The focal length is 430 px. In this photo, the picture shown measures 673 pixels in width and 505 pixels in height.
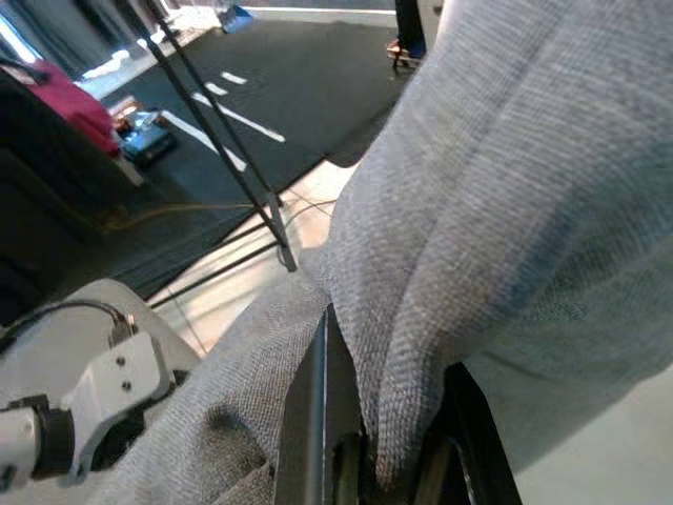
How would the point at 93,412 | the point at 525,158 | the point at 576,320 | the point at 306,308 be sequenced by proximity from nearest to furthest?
the point at 525,158, the point at 576,320, the point at 306,308, the point at 93,412

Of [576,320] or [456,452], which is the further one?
[576,320]

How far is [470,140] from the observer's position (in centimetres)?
6.2

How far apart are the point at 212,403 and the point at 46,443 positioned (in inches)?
10.05

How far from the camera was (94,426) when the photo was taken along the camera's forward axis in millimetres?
282

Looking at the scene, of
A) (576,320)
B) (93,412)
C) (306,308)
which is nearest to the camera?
(576,320)

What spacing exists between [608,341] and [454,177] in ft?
0.228

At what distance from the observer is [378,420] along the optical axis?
0.066 m

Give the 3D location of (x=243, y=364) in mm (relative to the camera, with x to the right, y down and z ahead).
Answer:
(-25, 30, 112)

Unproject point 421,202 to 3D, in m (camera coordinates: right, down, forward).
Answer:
(0.012, -0.007, 0.064)

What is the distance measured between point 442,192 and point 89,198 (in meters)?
1.118

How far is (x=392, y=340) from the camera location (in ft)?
0.212

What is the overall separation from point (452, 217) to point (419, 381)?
24 millimetres

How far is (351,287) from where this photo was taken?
71mm

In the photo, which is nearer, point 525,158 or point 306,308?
point 525,158

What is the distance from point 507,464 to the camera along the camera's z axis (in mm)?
64

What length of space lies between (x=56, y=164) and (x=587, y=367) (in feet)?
3.599

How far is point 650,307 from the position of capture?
0.091m

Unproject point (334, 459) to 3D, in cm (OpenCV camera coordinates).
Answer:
(-0.1, 3.1, 6.3)

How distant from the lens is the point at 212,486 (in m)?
0.100

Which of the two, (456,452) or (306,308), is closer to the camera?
(456,452)

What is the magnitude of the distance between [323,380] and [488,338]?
0.027m

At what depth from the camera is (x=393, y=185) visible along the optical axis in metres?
0.068
